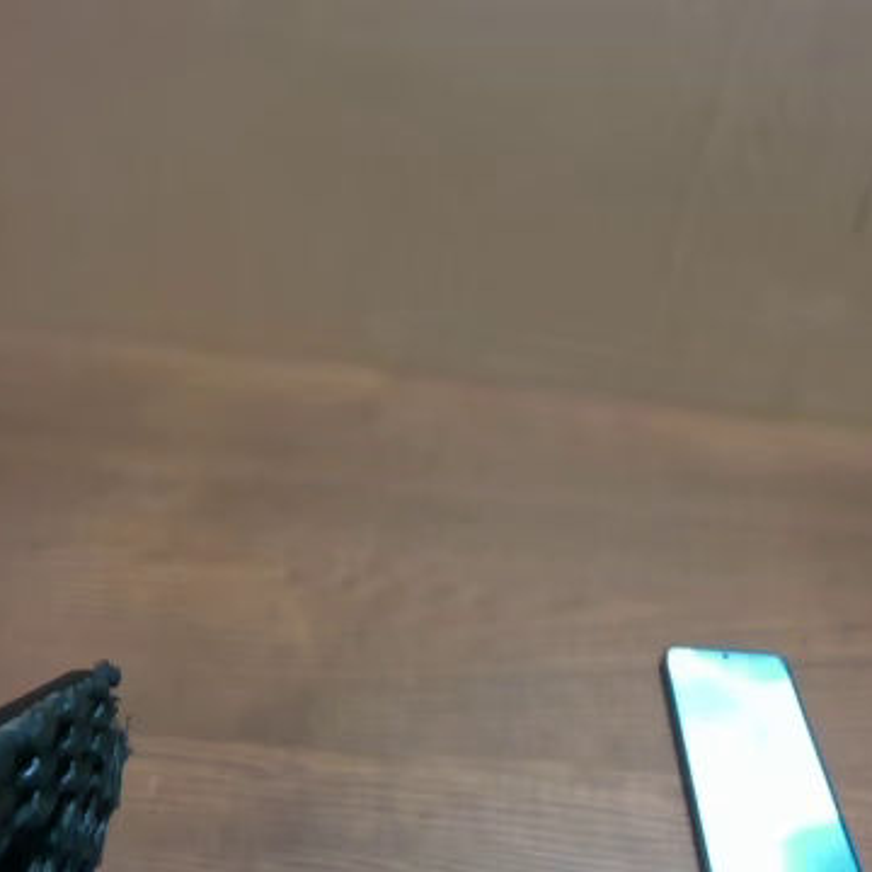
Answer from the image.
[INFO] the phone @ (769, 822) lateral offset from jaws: right by 13.4 cm
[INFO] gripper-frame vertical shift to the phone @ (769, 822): down by 26.8 cm
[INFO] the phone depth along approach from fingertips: 19.3 cm
